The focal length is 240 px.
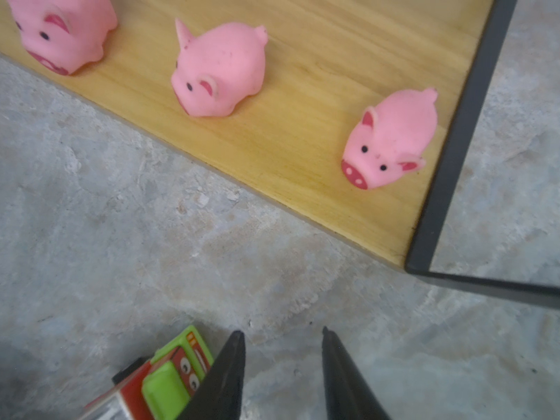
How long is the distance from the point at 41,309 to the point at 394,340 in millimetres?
181

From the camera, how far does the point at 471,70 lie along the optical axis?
0.14m

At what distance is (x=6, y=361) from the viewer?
0.12 meters

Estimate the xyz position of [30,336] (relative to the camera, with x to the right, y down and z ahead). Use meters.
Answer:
(-0.123, 0.058, 0.117)

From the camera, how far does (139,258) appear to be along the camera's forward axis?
0.409 ft

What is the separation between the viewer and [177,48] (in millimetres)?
130

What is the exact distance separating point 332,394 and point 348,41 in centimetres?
16.1

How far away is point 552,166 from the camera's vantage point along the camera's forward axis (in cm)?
14.1

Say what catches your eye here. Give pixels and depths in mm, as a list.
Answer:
- car [172, 378]: 92 mm

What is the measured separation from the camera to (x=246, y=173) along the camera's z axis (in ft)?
0.40

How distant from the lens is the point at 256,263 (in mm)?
126

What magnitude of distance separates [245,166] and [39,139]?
0.12 metres

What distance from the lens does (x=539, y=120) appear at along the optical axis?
0.14m

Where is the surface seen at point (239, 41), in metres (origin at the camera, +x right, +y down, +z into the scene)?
(-0.018, -0.068, 0.103)

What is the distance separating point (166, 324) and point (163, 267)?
27 millimetres
